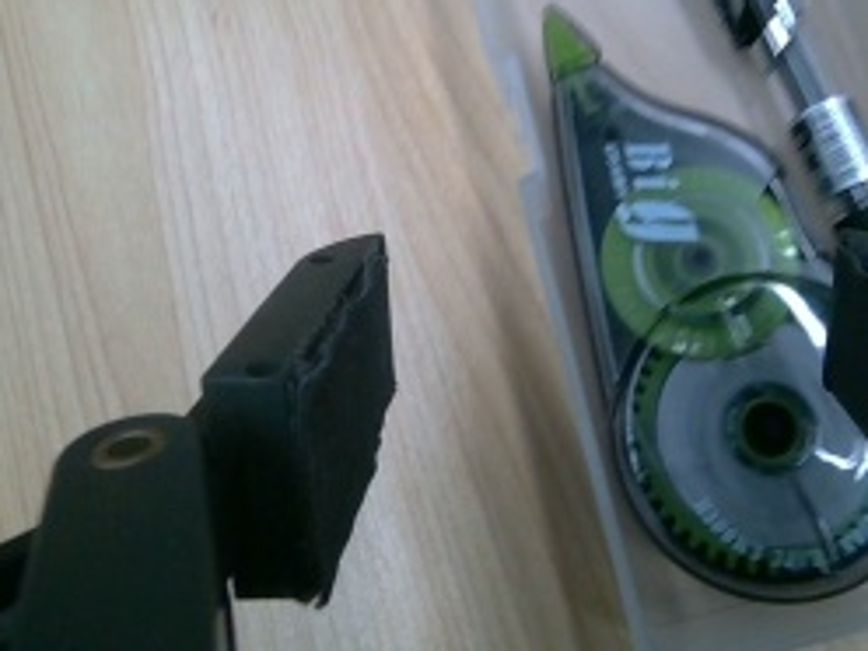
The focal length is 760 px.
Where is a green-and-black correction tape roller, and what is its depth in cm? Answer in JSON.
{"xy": [750, 463], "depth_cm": 11.2}
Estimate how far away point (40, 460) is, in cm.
13.0
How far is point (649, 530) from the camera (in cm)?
11.3
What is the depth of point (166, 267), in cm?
13.8
